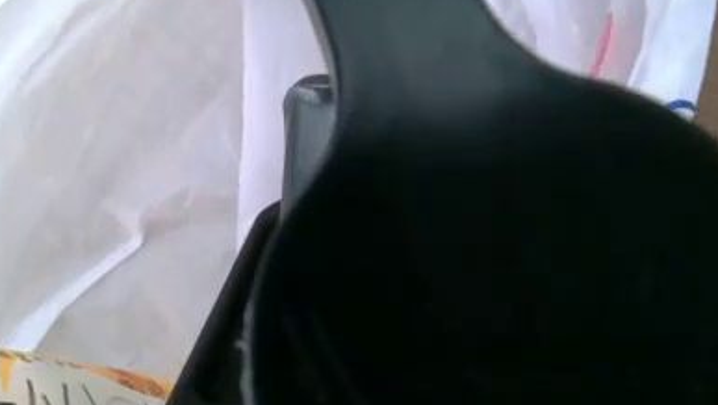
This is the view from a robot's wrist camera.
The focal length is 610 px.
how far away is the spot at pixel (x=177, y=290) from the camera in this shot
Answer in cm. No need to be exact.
20 cm
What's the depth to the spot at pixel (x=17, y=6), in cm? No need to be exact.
18 cm
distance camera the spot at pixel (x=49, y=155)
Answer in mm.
204 mm
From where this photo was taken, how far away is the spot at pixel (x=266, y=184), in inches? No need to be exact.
8 in
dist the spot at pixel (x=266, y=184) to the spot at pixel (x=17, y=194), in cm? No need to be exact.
8 cm
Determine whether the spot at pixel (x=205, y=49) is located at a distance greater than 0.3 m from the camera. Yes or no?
no
